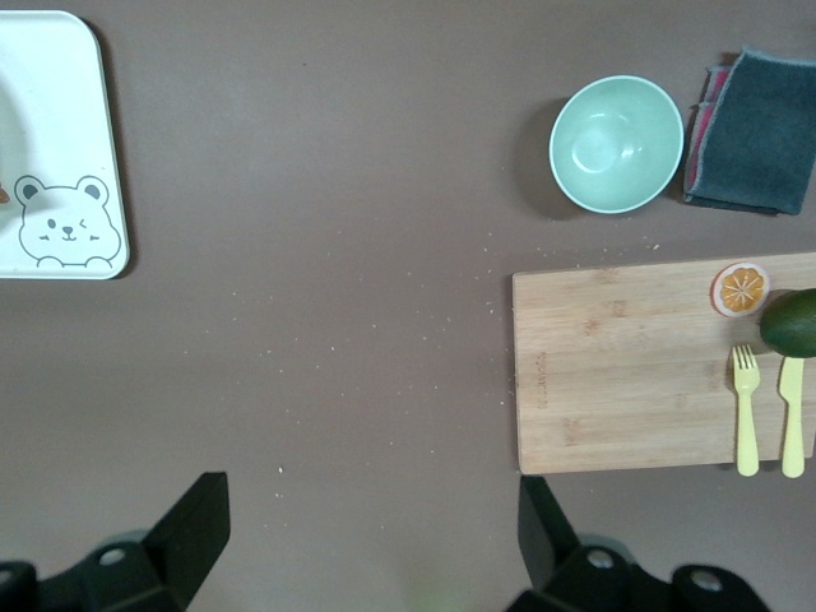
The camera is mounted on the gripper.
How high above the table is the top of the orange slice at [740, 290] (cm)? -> 1.9 centimeters.
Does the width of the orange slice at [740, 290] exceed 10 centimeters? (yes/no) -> No.
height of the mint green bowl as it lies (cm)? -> 5.4 centimeters.
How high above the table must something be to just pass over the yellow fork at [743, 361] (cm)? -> 2.6 centimeters.
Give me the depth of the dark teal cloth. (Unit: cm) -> 47.3 centimeters.
